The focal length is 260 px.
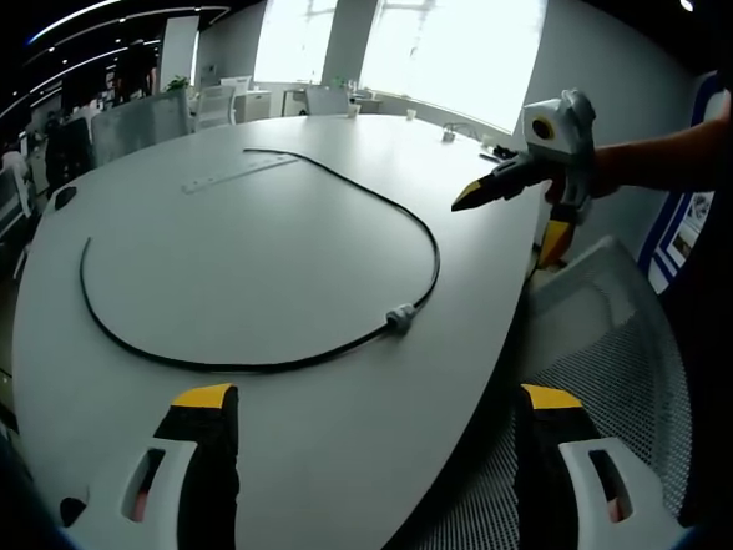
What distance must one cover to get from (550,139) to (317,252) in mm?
313

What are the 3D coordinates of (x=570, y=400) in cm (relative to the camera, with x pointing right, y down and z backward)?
(8.2, 5.2, -7.4)

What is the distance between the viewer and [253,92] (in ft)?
9.196

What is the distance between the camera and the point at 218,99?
7.335ft

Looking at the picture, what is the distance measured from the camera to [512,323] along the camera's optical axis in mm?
348

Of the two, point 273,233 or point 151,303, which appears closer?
point 151,303

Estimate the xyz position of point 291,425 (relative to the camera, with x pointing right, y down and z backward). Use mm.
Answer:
(-60, 118, -177)

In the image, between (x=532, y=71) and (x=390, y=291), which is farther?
(x=532, y=71)

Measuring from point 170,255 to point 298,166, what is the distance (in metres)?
0.386

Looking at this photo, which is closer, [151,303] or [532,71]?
[151,303]

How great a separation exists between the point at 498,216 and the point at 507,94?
226.1 centimetres

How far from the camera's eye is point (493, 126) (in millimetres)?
2049

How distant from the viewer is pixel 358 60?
8.322 ft

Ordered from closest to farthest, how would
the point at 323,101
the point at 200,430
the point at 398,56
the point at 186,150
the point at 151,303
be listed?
the point at 200,430 < the point at 151,303 < the point at 186,150 < the point at 323,101 < the point at 398,56

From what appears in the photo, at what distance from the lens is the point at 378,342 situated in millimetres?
255

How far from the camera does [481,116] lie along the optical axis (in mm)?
2112

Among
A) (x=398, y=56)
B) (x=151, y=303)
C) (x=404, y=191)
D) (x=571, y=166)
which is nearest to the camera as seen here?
(x=571, y=166)

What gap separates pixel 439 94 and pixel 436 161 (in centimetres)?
216.3

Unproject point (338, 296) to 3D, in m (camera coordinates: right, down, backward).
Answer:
(-0.031, 0.024, -0.293)

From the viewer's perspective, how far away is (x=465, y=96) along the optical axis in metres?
2.100

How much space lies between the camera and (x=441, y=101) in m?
2.290

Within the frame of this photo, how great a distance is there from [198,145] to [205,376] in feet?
2.641

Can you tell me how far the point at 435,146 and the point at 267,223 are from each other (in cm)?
96.9
